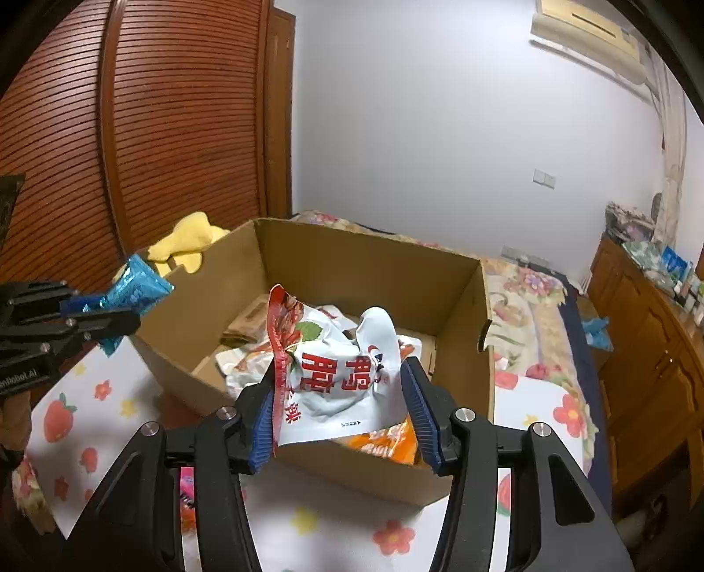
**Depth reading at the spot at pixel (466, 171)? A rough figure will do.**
1590 millimetres

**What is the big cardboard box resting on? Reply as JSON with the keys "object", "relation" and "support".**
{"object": "cardboard box", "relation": "on", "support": "table with a fruit and flower pattern"}

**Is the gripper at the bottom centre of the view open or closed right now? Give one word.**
Open

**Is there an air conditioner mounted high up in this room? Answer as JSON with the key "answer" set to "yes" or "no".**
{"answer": "yes"}

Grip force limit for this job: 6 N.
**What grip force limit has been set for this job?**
6 N

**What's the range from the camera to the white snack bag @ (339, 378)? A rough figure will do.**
102 millimetres

